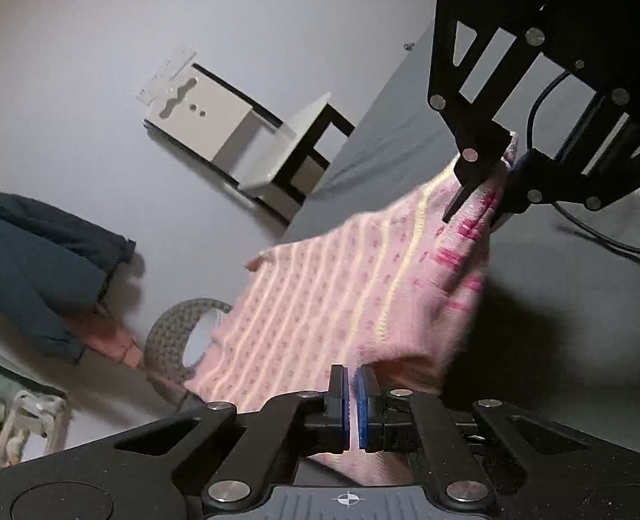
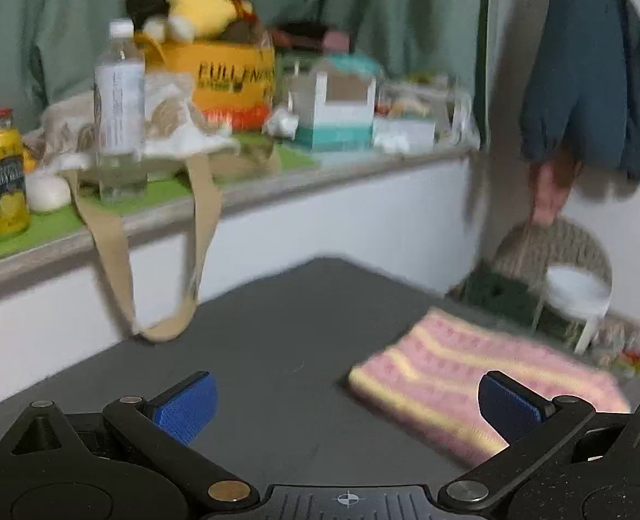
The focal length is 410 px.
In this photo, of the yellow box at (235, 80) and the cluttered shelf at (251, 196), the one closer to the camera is the cluttered shelf.
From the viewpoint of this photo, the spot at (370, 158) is 0.73 m away.
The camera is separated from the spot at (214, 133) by 0.58 m.
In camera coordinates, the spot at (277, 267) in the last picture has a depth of 0.64 m.
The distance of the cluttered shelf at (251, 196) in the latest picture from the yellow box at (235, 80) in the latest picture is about 0.44 m.
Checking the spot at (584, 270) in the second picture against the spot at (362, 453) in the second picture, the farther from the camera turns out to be the spot at (584, 270) in the second picture.
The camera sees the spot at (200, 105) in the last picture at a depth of 0.79 m.
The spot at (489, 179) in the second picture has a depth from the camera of 1.44 m.
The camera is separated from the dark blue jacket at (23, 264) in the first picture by 1.02 m.
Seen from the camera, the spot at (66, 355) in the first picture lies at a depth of 1.00 m.
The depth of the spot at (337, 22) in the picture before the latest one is 1.83 m.
